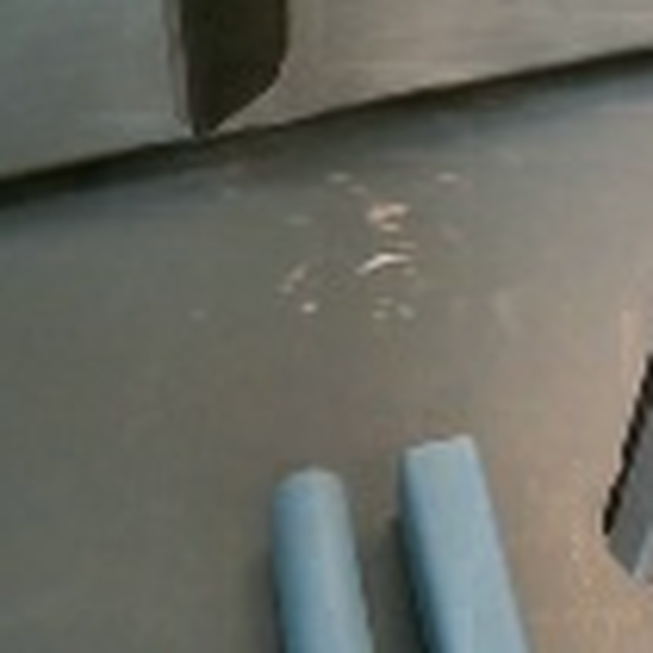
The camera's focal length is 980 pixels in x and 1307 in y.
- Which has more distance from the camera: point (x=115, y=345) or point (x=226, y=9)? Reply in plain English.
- Point (x=115, y=345) is deeper.
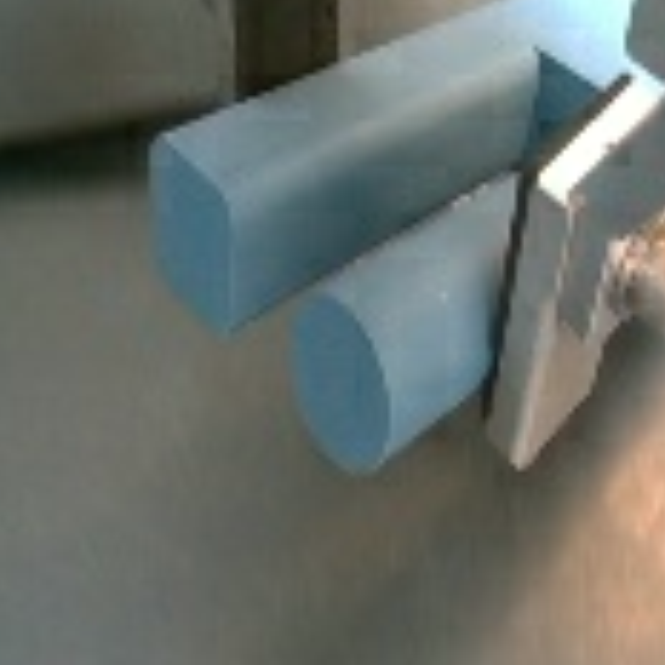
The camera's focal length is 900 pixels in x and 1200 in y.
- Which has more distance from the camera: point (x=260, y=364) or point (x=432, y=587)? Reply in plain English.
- Point (x=260, y=364) is deeper.
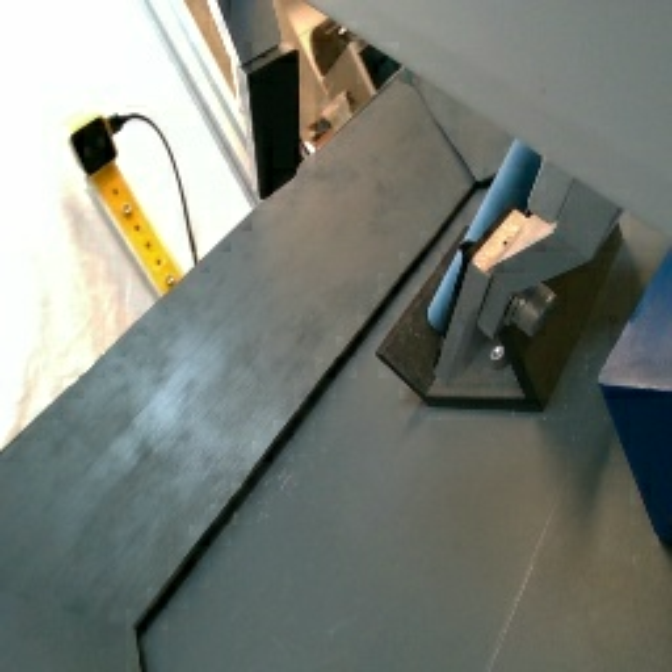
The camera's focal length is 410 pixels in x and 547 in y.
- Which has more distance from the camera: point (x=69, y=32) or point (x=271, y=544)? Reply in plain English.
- Point (x=69, y=32) is deeper.
